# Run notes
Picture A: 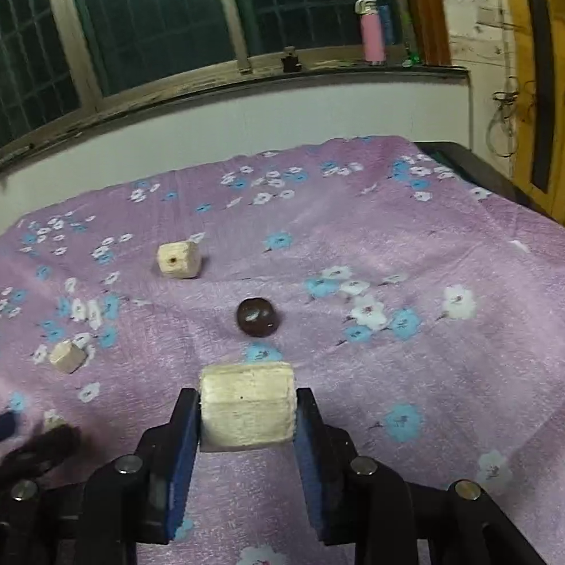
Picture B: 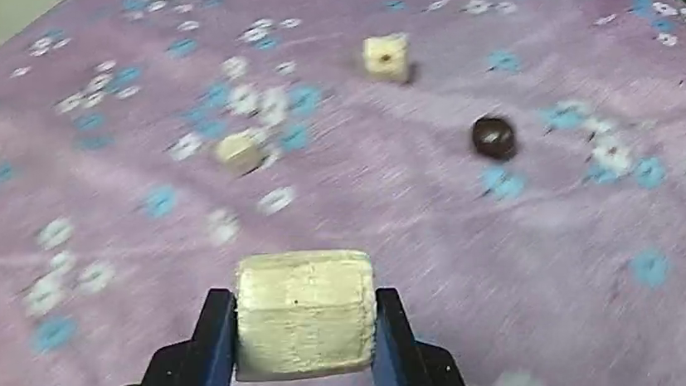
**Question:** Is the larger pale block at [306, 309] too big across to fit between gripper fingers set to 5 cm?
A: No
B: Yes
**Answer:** A

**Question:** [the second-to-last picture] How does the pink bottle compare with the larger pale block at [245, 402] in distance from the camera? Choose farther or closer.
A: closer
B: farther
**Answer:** B

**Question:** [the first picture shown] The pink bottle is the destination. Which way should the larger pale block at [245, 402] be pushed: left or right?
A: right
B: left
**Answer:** A

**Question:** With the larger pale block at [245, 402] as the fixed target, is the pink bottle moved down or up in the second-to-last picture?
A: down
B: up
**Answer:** A

